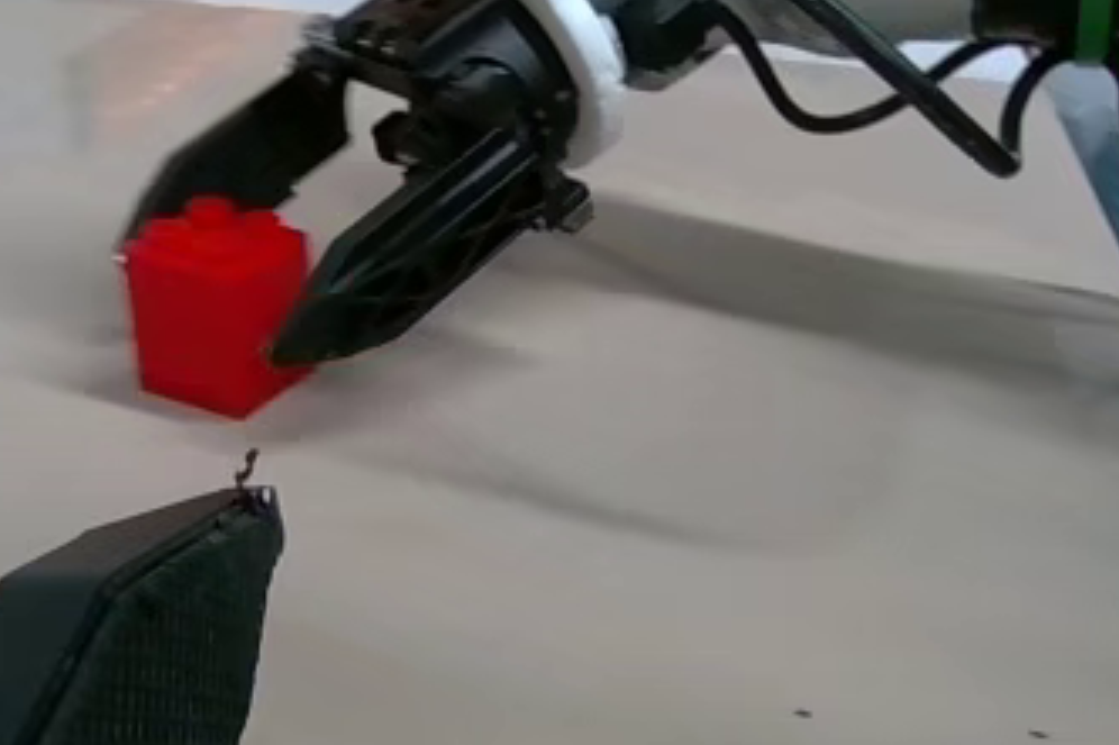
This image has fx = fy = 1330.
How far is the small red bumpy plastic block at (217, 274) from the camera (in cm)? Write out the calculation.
True size ≈ 5.0 cm
Opposite edges: (217, 200), (217, 409)
Size in the image = 409 - 200 = 209 px
Distance = focal length * true size / size in the image = 1330 * 5.0 / 209 = 31.8 cm
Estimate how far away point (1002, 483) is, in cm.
31.9
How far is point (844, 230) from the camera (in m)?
0.45
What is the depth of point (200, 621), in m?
0.09
